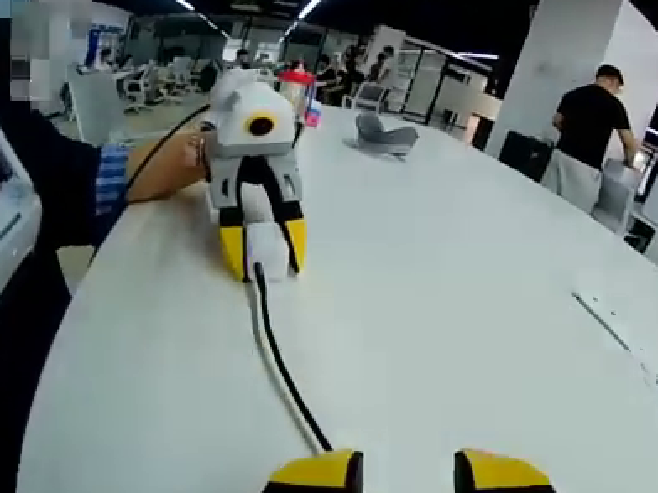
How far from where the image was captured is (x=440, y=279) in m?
0.368

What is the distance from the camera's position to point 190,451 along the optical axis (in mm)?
160

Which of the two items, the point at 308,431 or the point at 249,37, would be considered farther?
the point at 249,37

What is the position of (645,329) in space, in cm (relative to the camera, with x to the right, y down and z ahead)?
(44.8, 10.6, 34.8)

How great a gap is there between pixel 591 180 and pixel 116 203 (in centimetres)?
248.0

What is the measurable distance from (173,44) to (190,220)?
692.7 centimetres

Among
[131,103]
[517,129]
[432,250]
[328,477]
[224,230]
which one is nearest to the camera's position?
[328,477]

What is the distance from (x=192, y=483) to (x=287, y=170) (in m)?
0.287

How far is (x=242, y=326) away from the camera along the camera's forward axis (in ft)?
0.845

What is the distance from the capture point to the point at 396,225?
0.477 metres

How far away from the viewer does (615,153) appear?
94.42 inches

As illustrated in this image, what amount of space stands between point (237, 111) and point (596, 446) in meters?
0.409

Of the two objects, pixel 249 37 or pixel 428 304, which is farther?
pixel 249 37

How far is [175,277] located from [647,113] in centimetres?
390.6

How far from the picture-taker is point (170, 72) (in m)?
5.604

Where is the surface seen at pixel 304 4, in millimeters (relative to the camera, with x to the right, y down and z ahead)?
(-705, -4454, 5412)

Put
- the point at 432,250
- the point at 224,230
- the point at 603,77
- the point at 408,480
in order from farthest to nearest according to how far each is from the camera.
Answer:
the point at 603,77
the point at 432,250
the point at 224,230
the point at 408,480

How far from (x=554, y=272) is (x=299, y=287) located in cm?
38.7

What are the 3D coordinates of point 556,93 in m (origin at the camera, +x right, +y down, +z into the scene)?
(1.869, -1.447, 2.438)

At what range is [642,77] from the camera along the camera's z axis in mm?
2035

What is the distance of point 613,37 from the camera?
183.6 cm

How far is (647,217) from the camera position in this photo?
1697 mm

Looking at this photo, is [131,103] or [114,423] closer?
[114,423]
